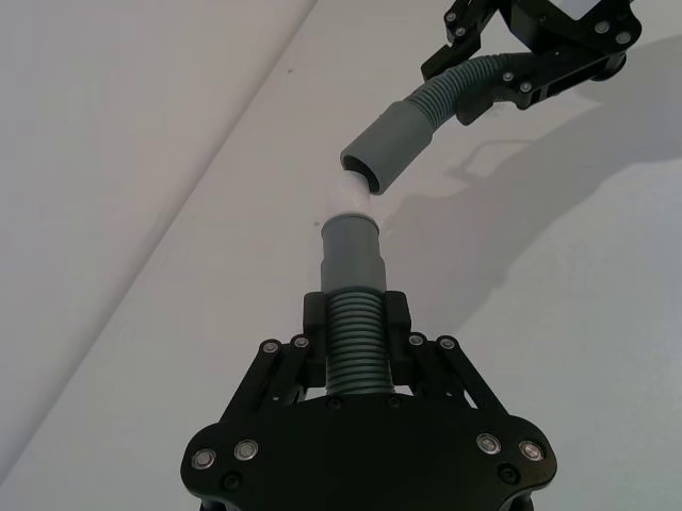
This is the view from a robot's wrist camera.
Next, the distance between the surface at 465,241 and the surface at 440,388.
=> Roughly 18.4 cm.
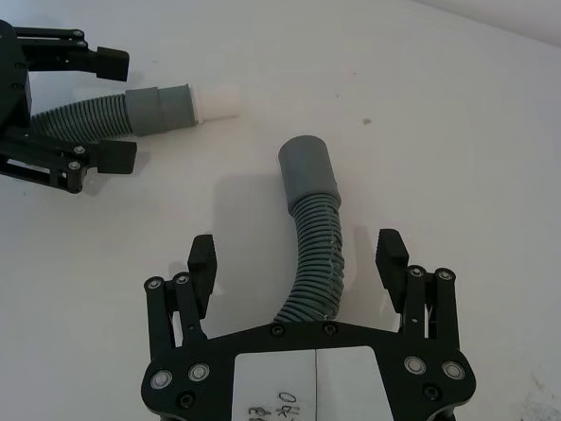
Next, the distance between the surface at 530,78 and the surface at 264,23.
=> Roughly 18.0 cm.
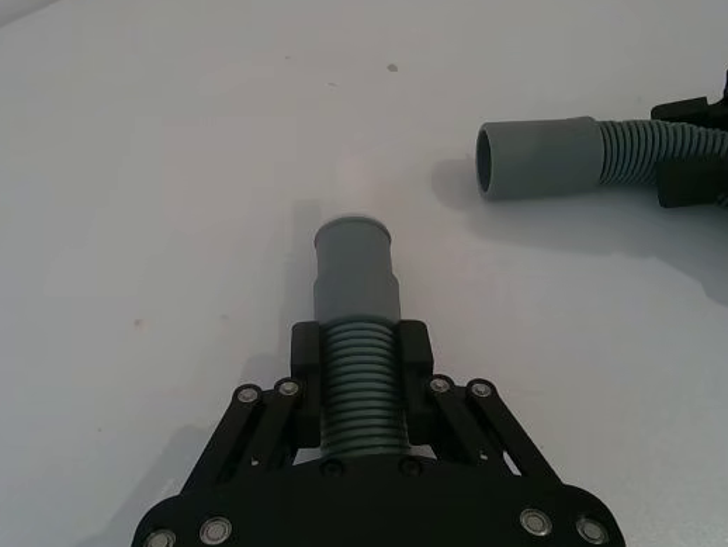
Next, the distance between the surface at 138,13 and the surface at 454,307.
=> Roughly 17.1 cm.
